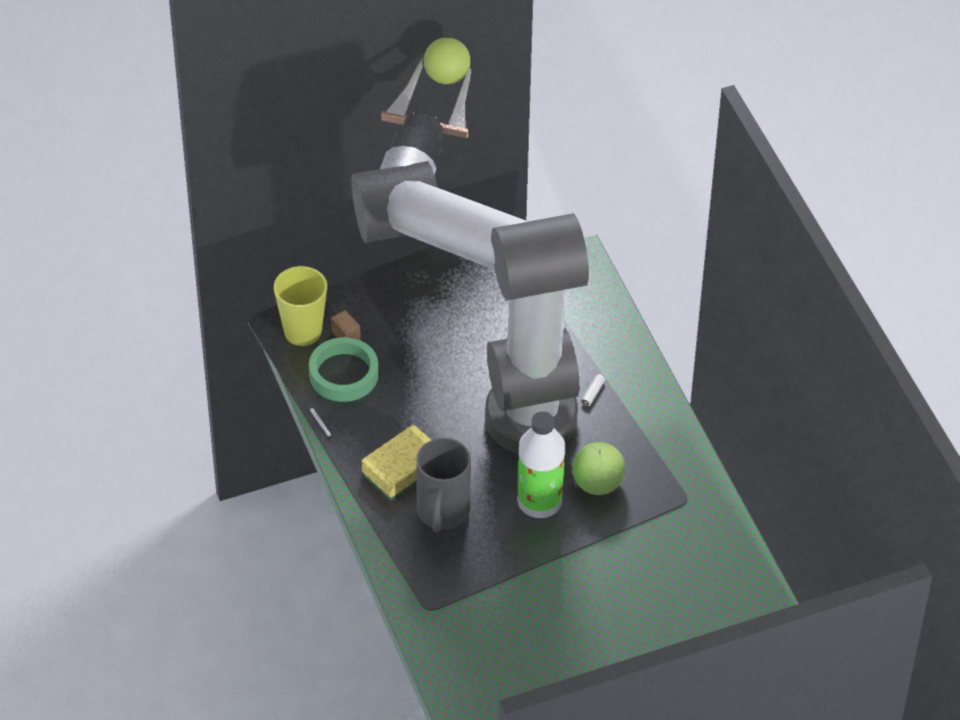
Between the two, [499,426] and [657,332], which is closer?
[499,426]

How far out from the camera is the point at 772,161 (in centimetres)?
432.2

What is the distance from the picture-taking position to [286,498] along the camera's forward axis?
5.18 meters

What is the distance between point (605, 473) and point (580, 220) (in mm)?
1456

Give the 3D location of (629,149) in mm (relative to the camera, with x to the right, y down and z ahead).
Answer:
(275, -387, 5696)

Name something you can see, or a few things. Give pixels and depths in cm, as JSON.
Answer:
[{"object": "mug", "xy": [443, 483], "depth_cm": 411.3}, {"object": "block", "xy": [345, 326], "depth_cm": 437.7}]

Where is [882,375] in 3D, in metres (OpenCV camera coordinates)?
(0.536, 0.021, 4.123)

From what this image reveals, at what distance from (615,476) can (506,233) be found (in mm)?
410

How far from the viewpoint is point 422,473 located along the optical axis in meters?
4.12

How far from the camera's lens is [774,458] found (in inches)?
182.96

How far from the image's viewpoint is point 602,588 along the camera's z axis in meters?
4.14

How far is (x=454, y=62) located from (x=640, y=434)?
60.1 cm

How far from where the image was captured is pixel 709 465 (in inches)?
168.10

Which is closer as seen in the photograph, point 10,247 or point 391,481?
point 391,481

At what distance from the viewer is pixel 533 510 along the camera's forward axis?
4.20 metres

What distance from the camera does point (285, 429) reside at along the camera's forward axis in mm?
5099

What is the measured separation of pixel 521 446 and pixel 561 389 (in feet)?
0.39

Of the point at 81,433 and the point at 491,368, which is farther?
the point at 81,433
